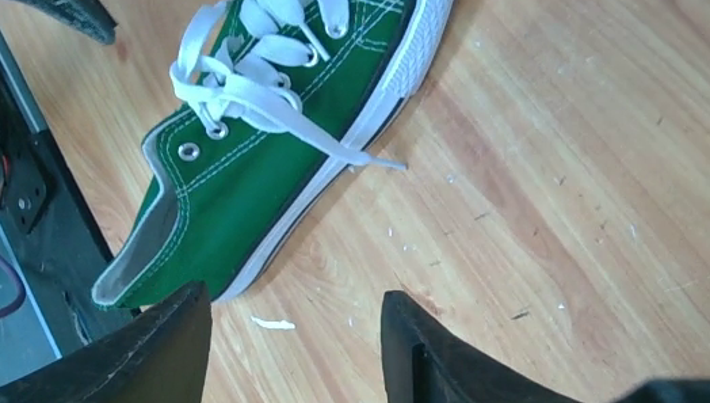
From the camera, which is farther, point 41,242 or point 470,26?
point 41,242

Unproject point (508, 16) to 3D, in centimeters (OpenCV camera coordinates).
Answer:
(6.0, -7.2, 23.5)

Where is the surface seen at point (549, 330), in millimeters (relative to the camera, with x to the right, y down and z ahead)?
(79, 53, 240)

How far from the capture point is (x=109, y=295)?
0.952ft

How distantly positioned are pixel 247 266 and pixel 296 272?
0.089ft

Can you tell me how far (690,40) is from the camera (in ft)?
0.662

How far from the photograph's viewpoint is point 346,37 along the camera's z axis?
0.770ft

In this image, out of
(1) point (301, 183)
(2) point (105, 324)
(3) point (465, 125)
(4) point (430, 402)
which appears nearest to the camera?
(4) point (430, 402)

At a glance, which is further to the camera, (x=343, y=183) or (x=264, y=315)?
(x=264, y=315)

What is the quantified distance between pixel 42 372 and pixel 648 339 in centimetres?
20.7

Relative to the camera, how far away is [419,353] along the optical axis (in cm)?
9.6

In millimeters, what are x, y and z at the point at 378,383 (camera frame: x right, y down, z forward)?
(12, 92, 292)

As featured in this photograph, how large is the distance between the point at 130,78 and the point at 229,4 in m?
0.154

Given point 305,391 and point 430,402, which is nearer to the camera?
point 430,402

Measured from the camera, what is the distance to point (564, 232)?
0.232m

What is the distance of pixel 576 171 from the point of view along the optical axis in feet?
0.745

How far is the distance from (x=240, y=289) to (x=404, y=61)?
0.158 meters

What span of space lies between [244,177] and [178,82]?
5.3cm

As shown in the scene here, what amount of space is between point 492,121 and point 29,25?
0.392 m

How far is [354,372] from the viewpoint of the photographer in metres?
0.300

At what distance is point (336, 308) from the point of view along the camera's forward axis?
30.2cm

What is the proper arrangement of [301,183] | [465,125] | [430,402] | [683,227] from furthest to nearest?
[301,183]
[465,125]
[683,227]
[430,402]

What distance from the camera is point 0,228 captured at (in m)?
0.517
